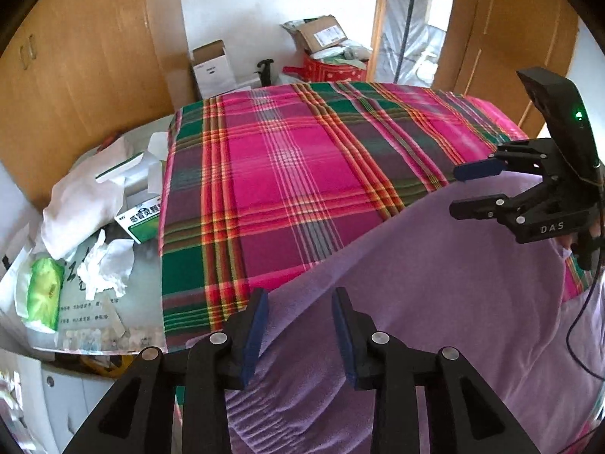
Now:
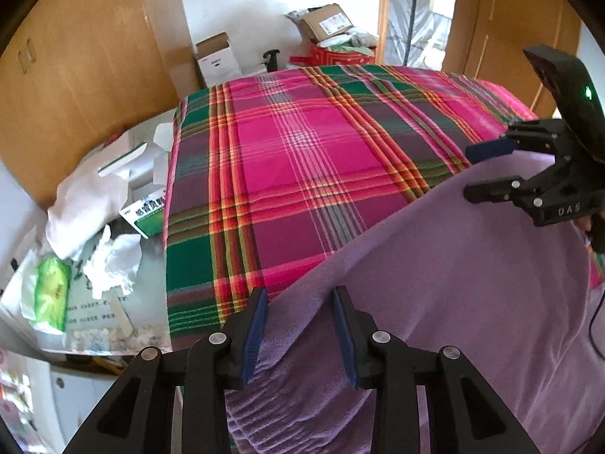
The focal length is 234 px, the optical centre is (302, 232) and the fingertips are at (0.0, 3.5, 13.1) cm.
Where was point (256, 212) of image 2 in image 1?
[243, 226]
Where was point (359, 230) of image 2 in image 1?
[336, 245]
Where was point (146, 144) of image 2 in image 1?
[142, 155]
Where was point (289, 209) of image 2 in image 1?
[273, 224]
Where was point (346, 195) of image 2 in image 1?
[326, 212]
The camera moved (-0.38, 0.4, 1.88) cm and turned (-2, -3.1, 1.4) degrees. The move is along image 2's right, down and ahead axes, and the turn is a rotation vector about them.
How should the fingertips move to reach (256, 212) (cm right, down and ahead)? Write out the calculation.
Match in image 1: (243, 226)
Lens distortion: small
Without the rotation = (243, 226) rotated by (2, 3.1, -1.4) degrees = (256, 219)
Disparity in y = 219 - 212 = 7 px, too small to triangulate
Depth by eye ≈ 16.1 cm
Right of the camera = (x - centre x) × depth / focal length = (256 - 302) × 16.1 / 234 = -3.2 cm
Down from the camera = (y - centre y) × depth / focal length = (212 - 232) × 16.1 / 234 = -1.4 cm
Offset = (right, down, depth) - fingertips = (-3.2, -1.4, 16.1) - (0.0, 3.5, 13.1) = (-3.2, -4.9, 3.0) cm
Between the fingers? no
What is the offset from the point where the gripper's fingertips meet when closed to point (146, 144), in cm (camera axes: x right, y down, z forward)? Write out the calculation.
Match in image 1: (142, 155)
Lens distortion: too large to triangulate
Depth by eye ≈ 21.2 cm
Right of the camera ≈ -18.0 cm
Down from the camera ≈ -10.1 cm
Offset = (right, down, depth) - fingertips = (-18.0, -10.1, 21.2) - (0.0, 3.5, 13.1) = (-18.0, -13.6, 8.1) cm
Between the fingers? no
